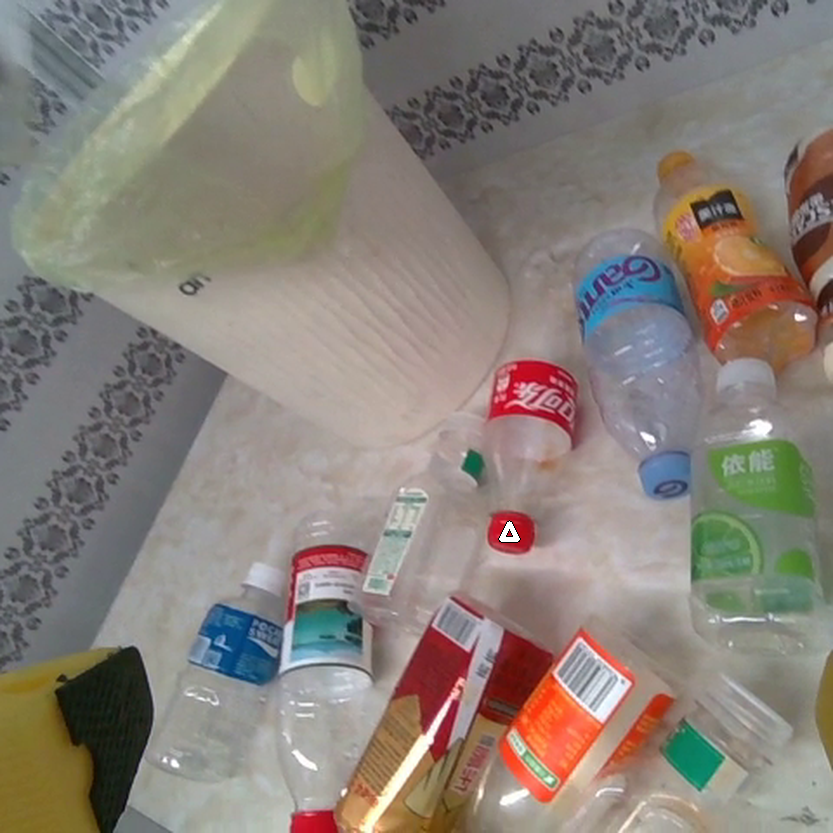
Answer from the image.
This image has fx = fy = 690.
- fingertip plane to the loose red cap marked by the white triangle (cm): 28.8
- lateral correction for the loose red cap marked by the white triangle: right
